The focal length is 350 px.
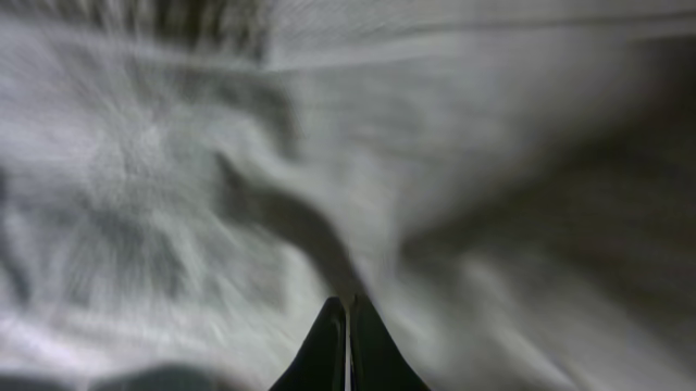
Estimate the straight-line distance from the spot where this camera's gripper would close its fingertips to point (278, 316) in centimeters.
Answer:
8.1

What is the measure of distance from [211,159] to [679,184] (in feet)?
0.52

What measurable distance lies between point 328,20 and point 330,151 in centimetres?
4.4

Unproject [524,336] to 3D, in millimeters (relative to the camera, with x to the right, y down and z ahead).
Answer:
(59, 47, 116)

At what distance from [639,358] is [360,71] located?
0.12 m

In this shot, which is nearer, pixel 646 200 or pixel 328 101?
pixel 646 200

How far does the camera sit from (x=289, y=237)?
0.15 metres

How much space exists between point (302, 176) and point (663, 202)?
0.11 metres

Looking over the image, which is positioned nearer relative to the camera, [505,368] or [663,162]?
[663,162]

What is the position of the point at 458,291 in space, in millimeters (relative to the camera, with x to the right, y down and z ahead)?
(39, 34, 122)

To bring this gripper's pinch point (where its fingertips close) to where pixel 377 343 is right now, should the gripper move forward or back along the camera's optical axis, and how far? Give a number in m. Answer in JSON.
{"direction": "back", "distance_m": 0.026}

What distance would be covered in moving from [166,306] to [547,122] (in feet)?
0.69

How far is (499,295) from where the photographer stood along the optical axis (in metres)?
0.12

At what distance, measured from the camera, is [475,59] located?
3.90 inches

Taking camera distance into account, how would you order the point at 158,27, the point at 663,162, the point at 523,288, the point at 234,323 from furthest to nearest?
the point at 234,323 > the point at 158,27 > the point at 523,288 > the point at 663,162

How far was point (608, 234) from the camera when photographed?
0.316ft

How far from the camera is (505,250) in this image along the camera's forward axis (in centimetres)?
11.1

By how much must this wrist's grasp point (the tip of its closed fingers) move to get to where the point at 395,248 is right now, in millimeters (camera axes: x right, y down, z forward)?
(19, -15, 34)

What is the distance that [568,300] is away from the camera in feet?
0.35

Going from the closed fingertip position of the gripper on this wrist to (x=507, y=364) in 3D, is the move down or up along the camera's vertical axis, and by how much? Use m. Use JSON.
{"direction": "down", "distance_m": 0.024}

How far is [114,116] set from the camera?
0.590 feet

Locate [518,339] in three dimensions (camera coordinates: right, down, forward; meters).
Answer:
(0.058, 0.049, 0.117)

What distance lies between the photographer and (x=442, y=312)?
0.416 feet

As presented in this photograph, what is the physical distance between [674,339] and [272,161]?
13.9 centimetres

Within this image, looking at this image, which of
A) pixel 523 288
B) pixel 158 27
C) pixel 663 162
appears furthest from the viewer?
pixel 158 27

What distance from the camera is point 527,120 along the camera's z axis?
0.10 meters

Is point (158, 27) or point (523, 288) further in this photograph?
point (158, 27)
